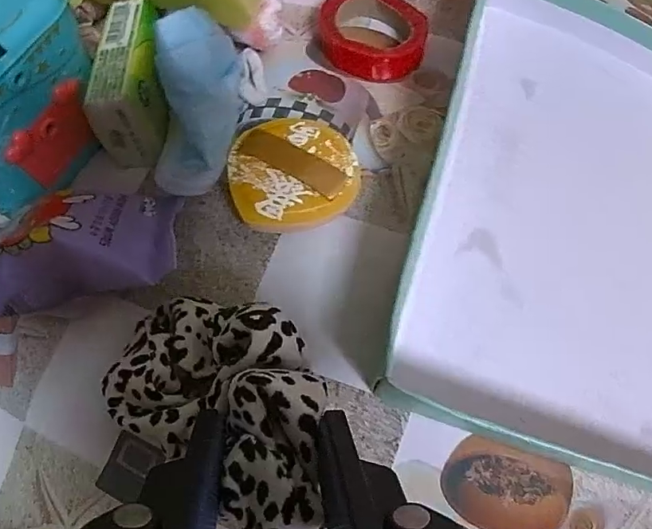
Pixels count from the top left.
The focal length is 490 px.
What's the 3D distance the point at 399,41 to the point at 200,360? That's roughly 0.188 m.
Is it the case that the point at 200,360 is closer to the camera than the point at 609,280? yep
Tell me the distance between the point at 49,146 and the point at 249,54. 0.104 m
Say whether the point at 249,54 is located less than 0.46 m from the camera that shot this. yep
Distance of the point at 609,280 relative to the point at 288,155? 0.140 m
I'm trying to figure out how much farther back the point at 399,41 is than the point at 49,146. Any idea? About 0.066 m.
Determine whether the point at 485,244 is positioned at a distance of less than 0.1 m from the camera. nope
